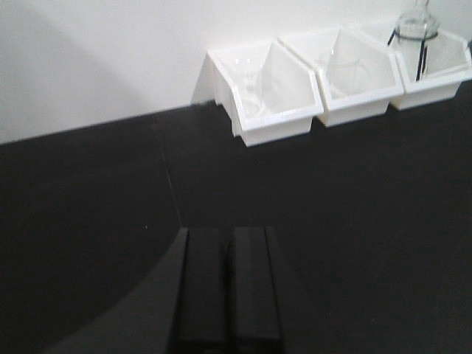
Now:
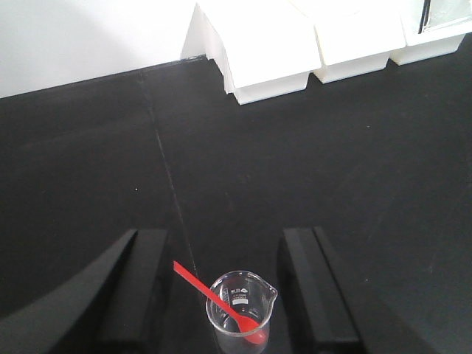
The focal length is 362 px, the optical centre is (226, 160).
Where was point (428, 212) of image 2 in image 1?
[432, 252]
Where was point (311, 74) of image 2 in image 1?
[314, 118]
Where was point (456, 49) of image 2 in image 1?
[453, 96]
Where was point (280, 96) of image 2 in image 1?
[285, 139]
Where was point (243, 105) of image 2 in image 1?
[249, 147]
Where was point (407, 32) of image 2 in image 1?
[405, 80]
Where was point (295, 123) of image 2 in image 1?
[300, 164]
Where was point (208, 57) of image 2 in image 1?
[217, 103]
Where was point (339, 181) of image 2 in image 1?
[344, 220]
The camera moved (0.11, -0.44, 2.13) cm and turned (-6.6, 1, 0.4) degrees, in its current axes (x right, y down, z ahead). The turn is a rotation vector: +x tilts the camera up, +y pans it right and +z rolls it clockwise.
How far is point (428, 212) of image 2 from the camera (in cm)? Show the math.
In image 1: (432, 252)
Lens distortion: small
Without the rotation = (432, 252) rotated by (6.6, -1, -0.4) degrees = (420, 207)
Shift in x = 420 - 428 = -8 px, too small to triangulate
Depth by eye ≈ 45.5 cm
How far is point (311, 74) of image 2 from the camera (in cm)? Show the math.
In image 1: (314, 118)
Lens distortion: small
Without the rotation = (314, 118) rotated by (6.6, -1, -0.4) degrees = (309, 75)
Shift in x = 309 - 311 = -2 px, too small to triangulate
Depth by eye ≈ 70.1 cm
